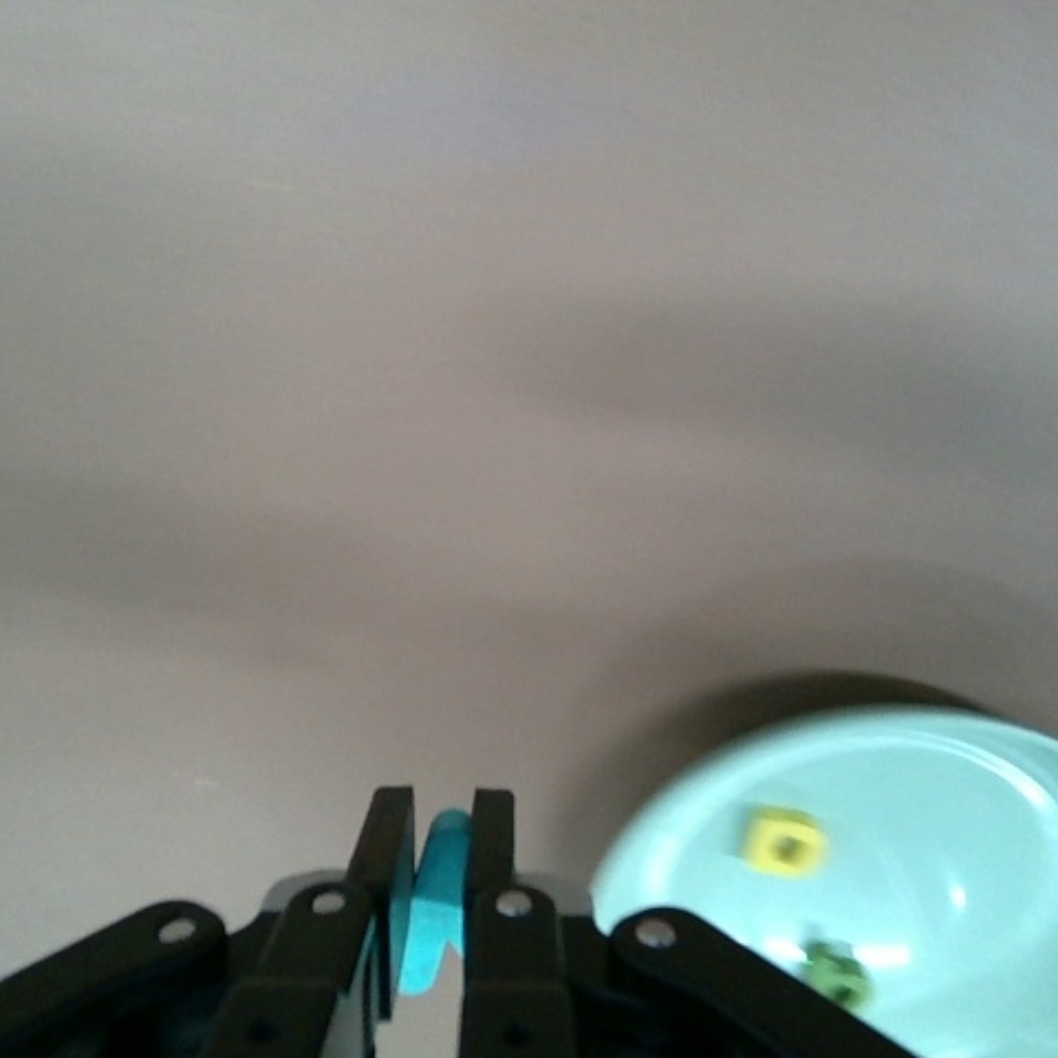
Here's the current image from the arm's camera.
the yellow letter at (781, 838), width
Answer in a sentence.
Measured across, the yellow letter at (781, 838) comes to 2.8cm.
Tell me the distance between the camera and the teal foam letter at (435, 900). Answer in a sentence.
Measured from the camera, the teal foam letter at (435, 900) is 14.7cm away.
How far is the teal foam letter at (435, 900) from the dark green letter at (834, 970)? Answer in a sentence.
A string stretched from the teal foam letter at (435, 900) to the dark green letter at (834, 970) would measure 23.9cm.
Can you measure the yellow letter at (781, 838) to the green plate at (984, 818)? Answer in a sentence.
Measured in 3D, the distance from the yellow letter at (781, 838) to the green plate at (984, 818) is 6.8cm.
In this picture, how far from the camera is the green plate at (984, 818)? Answer in a sentence.
From the lens, the green plate at (984, 818) is about 28.8cm away.
